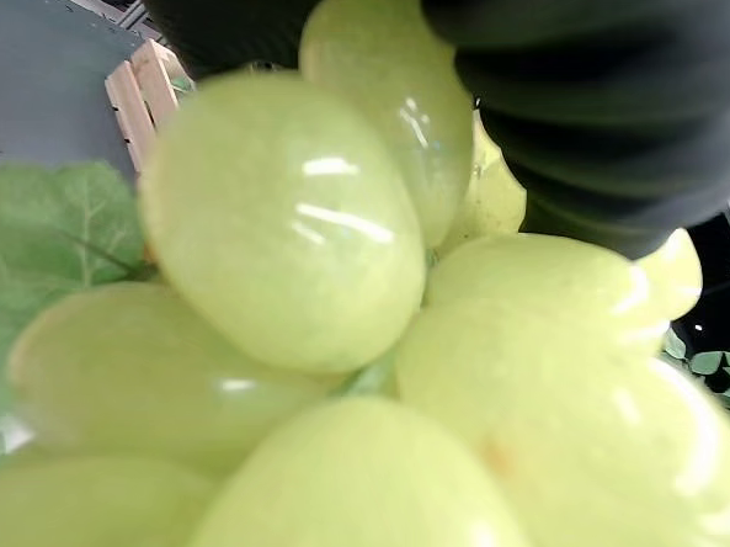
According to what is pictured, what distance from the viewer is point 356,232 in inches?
2.47

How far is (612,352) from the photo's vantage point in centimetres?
6.8

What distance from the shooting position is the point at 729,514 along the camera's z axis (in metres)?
0.063

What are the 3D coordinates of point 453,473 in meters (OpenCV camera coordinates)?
(0.014, 0.032, 0.060)

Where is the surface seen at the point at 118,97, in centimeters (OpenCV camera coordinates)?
(-40.7, -28.9, 66.6)

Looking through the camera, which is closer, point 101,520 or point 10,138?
point 101,520

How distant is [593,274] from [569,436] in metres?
0.030

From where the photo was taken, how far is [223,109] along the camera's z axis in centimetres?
6.3

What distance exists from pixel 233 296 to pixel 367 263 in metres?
0.023

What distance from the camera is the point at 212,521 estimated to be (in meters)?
0.063

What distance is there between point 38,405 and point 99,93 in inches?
30.69

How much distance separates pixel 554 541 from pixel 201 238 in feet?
0.262

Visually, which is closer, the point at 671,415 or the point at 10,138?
the point at 671,415

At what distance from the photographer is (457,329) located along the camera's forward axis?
7.3 cm

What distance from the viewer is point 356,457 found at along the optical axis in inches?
2.38

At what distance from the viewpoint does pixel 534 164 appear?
6.7 centimetres

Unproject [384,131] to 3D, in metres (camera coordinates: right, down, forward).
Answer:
(0.003, -0.023, 0.065)

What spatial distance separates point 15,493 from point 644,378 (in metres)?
0.123

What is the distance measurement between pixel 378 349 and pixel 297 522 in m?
0.031

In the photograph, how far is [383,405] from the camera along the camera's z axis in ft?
0.224
